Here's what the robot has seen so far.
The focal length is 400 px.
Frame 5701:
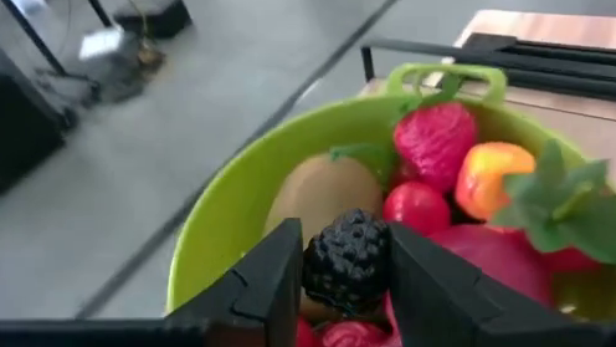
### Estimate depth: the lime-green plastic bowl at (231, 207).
Somewhere near 17 centimeters.

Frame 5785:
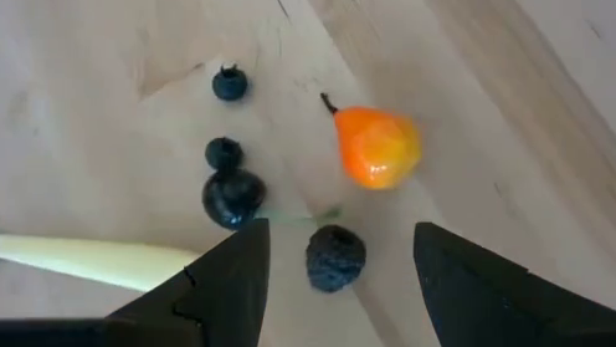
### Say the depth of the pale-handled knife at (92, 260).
Its depth is about 17 centimeters.

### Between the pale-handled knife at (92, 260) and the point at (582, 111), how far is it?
21 centimeters

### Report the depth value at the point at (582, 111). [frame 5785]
16 centimeters from the camera.

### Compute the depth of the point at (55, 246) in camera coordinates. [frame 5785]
Maybe 17 centimeters.

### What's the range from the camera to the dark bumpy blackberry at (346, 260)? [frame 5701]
10 centimeters from the camera.

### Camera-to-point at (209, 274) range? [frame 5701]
The camera is 16 centimeters from the point at (209, 274).

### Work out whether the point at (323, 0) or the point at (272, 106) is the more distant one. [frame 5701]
It would be the point at (323, 0).

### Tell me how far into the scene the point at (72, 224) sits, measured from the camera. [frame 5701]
189 centimeters.

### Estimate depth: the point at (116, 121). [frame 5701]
It's about 244 centimeters away.

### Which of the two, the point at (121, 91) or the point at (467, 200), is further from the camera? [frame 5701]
I'd go with the point at (121, 91).

